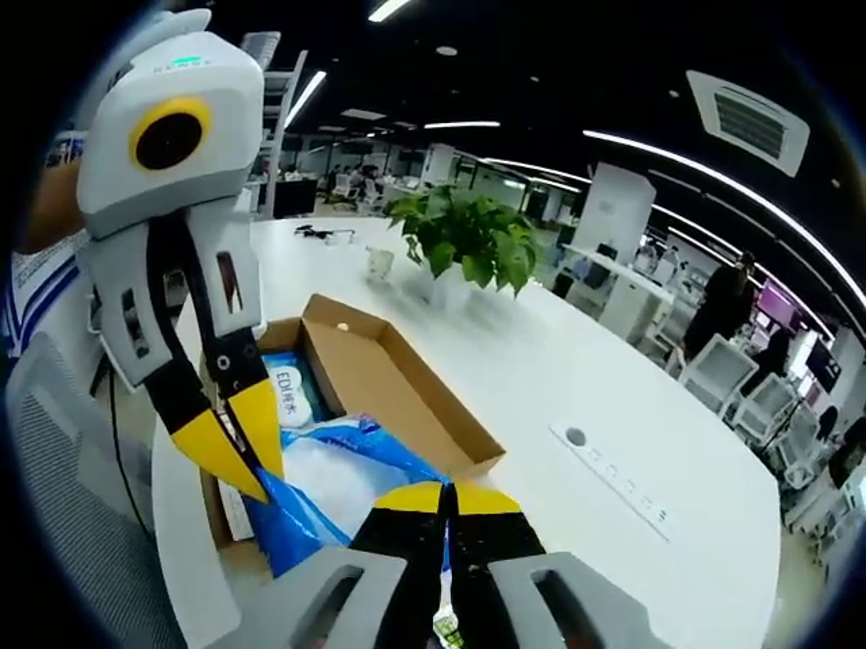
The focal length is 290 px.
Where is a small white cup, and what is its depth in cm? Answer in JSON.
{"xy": [380, 260], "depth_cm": 72.2}
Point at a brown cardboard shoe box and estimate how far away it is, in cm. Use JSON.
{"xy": [368, 371], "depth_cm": 37.5}
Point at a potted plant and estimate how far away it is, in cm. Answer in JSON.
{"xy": [458, 235], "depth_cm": 56.6}
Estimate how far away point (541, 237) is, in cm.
495.7
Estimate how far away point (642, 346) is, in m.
2.914
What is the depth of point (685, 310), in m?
2.100
